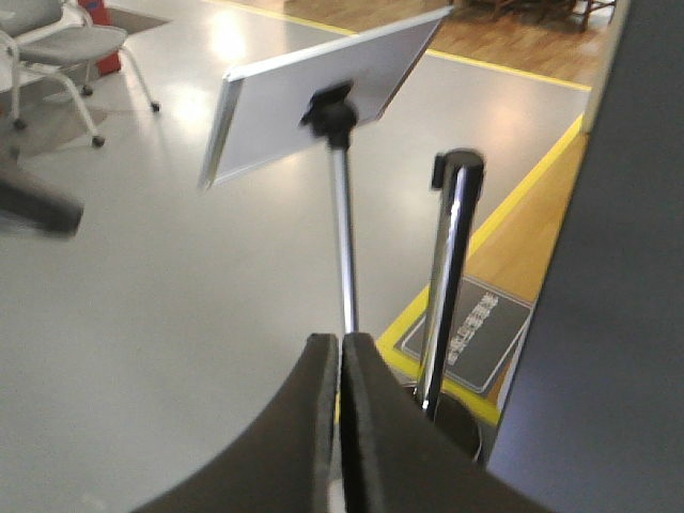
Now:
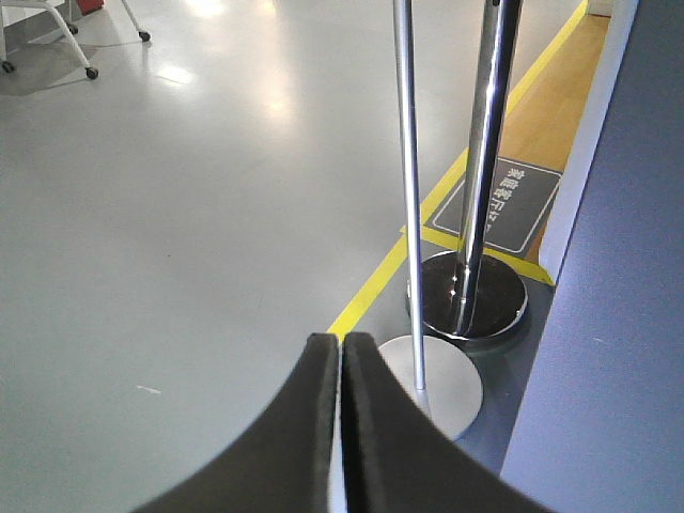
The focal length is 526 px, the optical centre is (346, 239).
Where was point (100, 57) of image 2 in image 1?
[110, 123]
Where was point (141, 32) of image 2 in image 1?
[152, 102]
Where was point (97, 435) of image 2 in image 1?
out of view
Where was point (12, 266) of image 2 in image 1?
out of view
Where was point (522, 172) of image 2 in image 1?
[494, 301]
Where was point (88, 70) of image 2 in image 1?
[94, 137]
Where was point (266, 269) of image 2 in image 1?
[232, 384]
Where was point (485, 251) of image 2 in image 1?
[445, 388]
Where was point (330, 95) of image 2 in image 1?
[322, 193]
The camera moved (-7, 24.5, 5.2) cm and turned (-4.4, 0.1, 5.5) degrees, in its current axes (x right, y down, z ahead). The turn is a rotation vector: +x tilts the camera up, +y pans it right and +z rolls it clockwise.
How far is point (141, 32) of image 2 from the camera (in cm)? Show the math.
Match in image 1: (152, 102)
Lens distortion: small
With the camera's turn undone = (152, 102) rotated by (4.4, -0.1, -5.5) degrees = (132, 78)
Shift in y = 78 - 32 = 46 px
Pixels from centre = 78 - 239 = -161 px
Depth = (focal length × move down - pixels from centre × move ahead) / shift = (526 × 24.5 - (-161) × 5.2) / 46 = (12887 - (-837.2)) / 46 = 13724.2 / 46 = 298.4 cm
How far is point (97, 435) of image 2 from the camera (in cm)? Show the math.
Match in image 1: out of view, so can't triangulate
Depth ≈ 117.5 cm
